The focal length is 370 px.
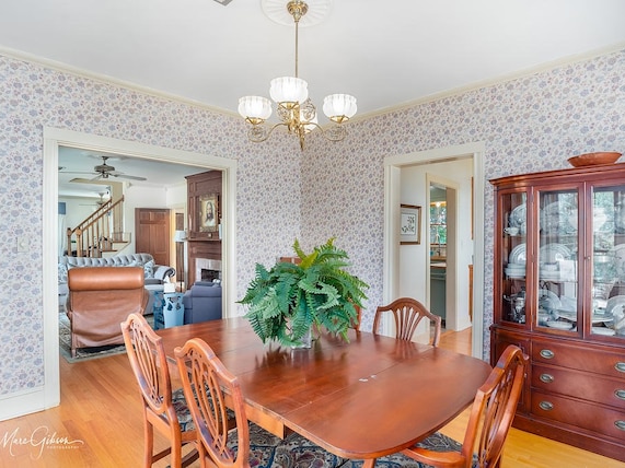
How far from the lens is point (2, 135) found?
2758 millimetres

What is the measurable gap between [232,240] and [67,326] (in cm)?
310

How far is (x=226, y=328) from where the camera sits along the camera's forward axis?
92.8 inches

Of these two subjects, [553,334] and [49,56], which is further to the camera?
[49,56]

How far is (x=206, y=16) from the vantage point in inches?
90.0

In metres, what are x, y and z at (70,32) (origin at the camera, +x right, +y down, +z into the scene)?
(-1.59, -1.33, 2.50)

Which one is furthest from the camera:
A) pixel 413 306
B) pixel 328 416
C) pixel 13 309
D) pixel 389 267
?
pixel 389 267

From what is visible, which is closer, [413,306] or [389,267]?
[413,306]

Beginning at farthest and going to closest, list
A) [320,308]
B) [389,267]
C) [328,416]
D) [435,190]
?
[435,190] > [389,267] > [320,308] > [328,416]

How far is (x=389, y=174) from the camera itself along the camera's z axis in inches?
149

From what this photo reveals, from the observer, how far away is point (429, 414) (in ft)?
4.01

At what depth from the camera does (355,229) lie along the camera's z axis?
417 cm

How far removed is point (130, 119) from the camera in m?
3.35

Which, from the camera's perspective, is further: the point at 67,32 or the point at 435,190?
the point at 435,190

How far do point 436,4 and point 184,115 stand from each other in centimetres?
253

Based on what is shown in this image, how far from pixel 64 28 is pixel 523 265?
347cm

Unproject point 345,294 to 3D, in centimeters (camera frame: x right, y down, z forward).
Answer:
(16, 30, 182)

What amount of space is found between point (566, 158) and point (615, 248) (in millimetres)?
756

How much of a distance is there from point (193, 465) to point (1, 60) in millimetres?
3066

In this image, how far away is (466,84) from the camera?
10.3 feet

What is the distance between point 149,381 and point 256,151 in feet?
9.91

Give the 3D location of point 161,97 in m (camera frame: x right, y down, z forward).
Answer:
(-1.41, -1.27, 3.53)

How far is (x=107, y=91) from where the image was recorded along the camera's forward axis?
10.5 ft
